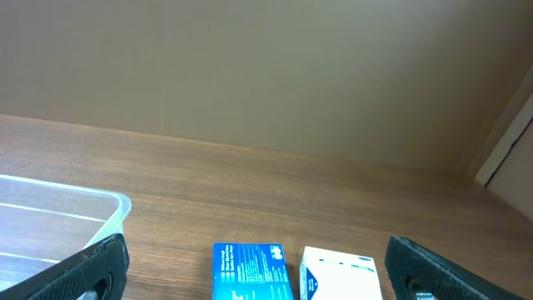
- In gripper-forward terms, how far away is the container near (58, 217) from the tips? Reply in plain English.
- To be level with the container near (58, 217), the gripper must still advance 143 mm.
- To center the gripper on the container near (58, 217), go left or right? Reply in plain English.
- Relative to the gripper, the container near (58, 217) is on the left.
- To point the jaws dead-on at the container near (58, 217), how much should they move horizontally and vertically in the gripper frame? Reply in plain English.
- The sideways and vertical offset from the gripper's axis to the container near (58, 217) is 208 mm left and 103 mm down.
